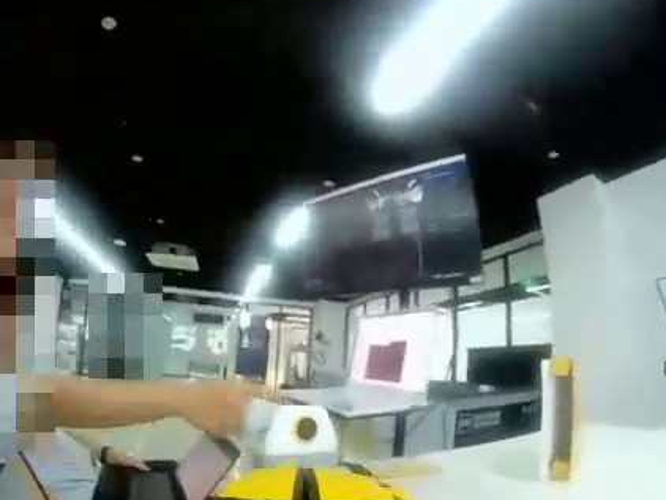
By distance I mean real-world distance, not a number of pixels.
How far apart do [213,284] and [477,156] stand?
4095mm

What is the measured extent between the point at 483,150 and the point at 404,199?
211.0cm

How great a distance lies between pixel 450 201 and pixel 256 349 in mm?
4479

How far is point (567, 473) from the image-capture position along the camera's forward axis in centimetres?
40.1

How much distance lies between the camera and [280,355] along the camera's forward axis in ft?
15.67

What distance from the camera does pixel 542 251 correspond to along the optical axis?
11.112ft

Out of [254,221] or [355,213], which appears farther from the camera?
[254,221]

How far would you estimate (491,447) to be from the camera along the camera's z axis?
2.263ft

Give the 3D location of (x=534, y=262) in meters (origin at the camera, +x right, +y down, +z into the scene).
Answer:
(2.409, 0.050, 3.483)

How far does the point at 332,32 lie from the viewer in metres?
1.69

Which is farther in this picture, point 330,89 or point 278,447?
point 330,89

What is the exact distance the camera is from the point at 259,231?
4.14 meters

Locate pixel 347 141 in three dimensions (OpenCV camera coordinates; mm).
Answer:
(132, -901, 2646)

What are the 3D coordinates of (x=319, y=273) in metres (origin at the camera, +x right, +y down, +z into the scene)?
(-0.044, 0.078, 1.096)

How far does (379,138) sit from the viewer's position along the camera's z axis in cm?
259.0

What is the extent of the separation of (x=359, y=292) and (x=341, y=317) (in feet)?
14.30

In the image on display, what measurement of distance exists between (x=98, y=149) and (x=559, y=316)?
434.9 centimetres

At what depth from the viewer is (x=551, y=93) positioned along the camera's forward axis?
1854 mm

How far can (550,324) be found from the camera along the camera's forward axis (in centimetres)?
306.2

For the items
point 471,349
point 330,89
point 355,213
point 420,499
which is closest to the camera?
point 420,499

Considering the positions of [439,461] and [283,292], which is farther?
[283,292]

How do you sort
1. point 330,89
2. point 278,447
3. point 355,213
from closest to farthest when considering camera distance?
point 278,447 → point 355,213 → point 330,89

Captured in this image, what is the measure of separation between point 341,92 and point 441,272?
1788 mm
